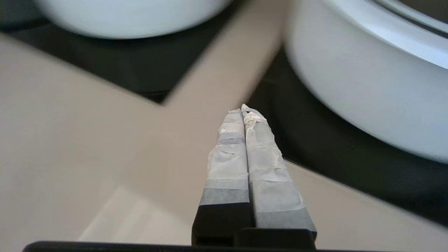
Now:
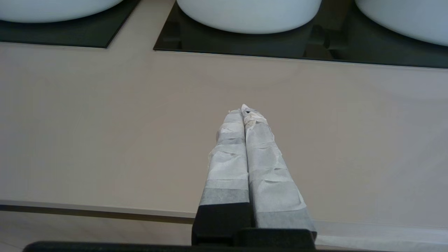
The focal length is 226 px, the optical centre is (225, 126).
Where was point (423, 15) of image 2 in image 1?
out of view
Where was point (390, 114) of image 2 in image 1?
out of view
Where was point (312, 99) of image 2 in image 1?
out of view
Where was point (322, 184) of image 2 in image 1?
out of view
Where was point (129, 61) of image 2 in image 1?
[184, 150]
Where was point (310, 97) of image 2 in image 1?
out of view
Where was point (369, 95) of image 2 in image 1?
out of view
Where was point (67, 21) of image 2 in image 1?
[132, 44]
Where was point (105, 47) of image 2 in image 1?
[162, 107]
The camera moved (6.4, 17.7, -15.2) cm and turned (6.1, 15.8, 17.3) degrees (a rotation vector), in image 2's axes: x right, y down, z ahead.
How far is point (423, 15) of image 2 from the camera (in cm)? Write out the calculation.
In image 1: out of view, so can't triangulate
Depth by eye: about 38.0 cm
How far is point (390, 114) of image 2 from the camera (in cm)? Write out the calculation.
In image 1: out of view, so can't triangulate
Depth by eye: about 30.5 cm
